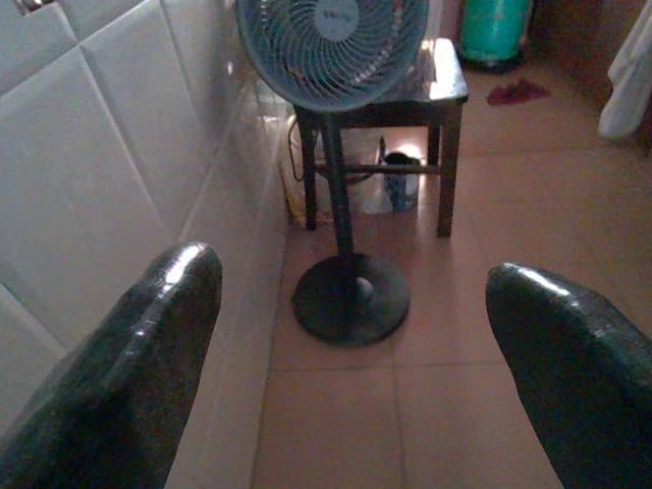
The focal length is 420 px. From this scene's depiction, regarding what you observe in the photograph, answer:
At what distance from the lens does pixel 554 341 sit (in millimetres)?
75

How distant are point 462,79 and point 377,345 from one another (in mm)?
604

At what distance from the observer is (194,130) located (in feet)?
1.79

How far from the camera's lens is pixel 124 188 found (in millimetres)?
390

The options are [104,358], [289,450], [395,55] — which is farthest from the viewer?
[289,450]

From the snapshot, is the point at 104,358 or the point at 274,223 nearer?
the point at 104,358

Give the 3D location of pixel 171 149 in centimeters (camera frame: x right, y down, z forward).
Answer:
(-18.1, -11.2, 48.2)

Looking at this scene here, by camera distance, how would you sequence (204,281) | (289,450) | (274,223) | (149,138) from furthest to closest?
(274,223)
(289,450)
(149,138)
(204,281)

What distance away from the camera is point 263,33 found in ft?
1.70

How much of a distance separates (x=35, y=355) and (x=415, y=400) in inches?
27.17

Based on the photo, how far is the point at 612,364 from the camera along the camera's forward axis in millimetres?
61

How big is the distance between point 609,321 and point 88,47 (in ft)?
1.35

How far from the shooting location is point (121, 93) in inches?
15.38

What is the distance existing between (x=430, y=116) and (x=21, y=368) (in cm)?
81.7

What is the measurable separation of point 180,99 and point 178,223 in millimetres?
158

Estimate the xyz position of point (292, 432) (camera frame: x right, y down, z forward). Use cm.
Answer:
(-6.7, 35.8, 79.6)

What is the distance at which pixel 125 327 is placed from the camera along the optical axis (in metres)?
0.07

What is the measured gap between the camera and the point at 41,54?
0.30m

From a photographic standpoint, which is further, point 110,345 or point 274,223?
point 274,223

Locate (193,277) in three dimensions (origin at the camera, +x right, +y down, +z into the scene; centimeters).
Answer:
(-2.7, 0.6, 8.4)

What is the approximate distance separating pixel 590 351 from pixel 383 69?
0.55m

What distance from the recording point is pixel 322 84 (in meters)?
0.56

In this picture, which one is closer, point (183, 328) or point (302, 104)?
point (183, 328)
